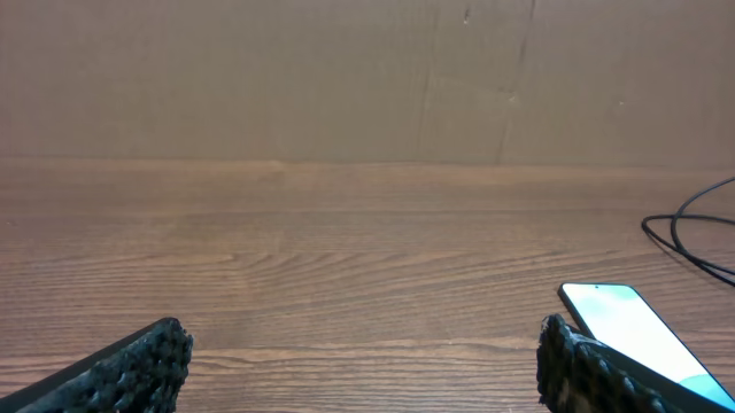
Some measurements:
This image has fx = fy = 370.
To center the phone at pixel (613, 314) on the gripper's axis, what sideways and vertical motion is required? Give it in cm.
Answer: It's 22.4 cm to the right and 16.4 cm down in the gripper's frame.
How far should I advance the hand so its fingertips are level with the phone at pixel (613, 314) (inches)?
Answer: 7.4 in in the pointing direction.
